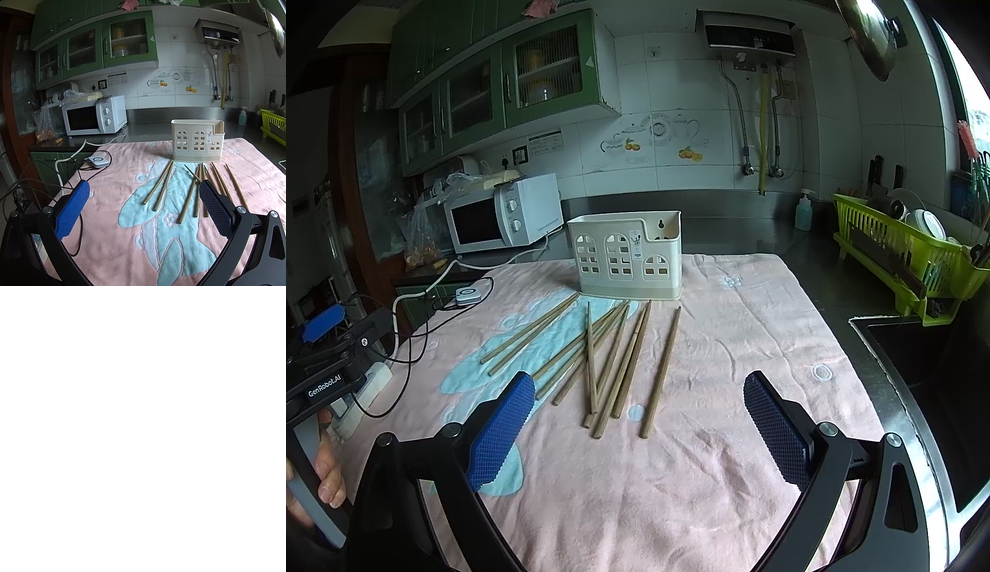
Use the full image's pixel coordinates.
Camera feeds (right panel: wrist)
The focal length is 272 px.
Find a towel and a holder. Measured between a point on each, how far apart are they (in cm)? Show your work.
Towel: pixel (725, 343), depth ≈ 34.7 cm
Holder: pixel (625, 261), depth ≈ 45.2 cm
Offset across the image ≈ 18.3 cm
Depth offset = 45.2 - 34.7 = 10.5 cm
Total distance = √(offset across the image² + depth offset²) = √(18.3² + 10.5²) = 21.1 cm
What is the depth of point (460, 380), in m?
0.316
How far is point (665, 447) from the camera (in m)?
0.225
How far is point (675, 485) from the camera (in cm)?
18.9
